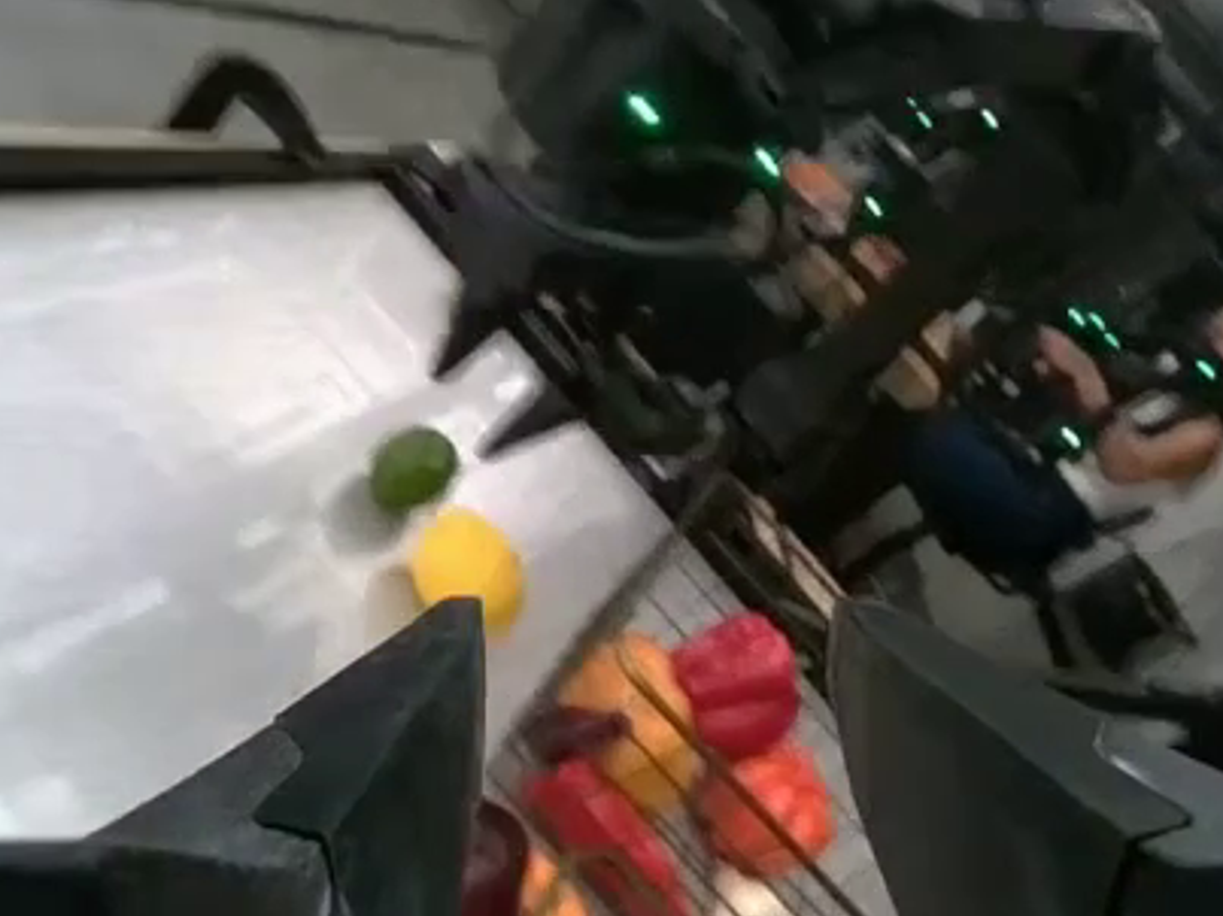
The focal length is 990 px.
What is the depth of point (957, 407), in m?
2.392
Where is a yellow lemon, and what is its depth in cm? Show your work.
Location: (468, 562)
Endpoints: (416, 544), (522, 590)
Apparent size = sqrt((522 - 416)^2 + (590 - 544)^2) = 116 px
Physical size ≈ 5.9 cm
Distance = focal length * physical size / apparent size = 990 * 5.9 / 116 = 50.4 cm
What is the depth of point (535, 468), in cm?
68.3
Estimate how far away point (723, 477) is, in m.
0.768
